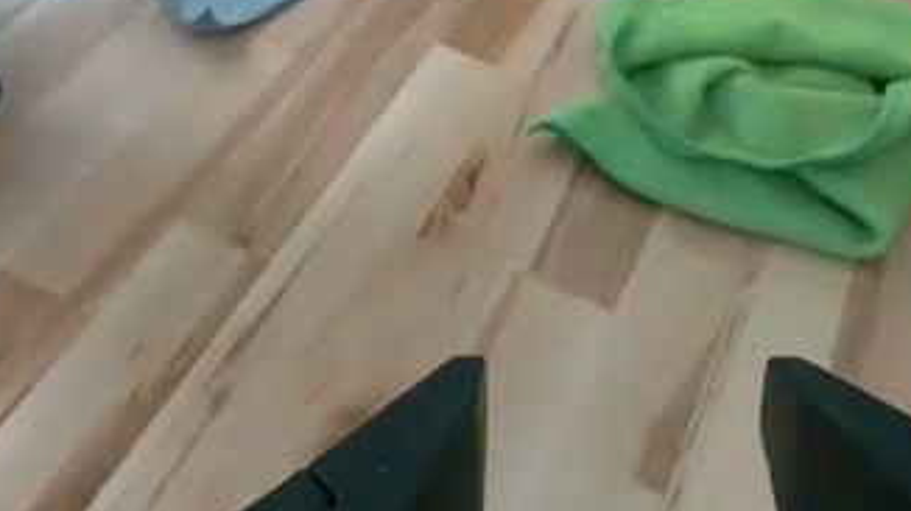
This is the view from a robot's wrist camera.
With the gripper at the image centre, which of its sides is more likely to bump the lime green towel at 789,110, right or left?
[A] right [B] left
A
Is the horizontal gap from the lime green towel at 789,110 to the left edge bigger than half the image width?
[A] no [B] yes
B
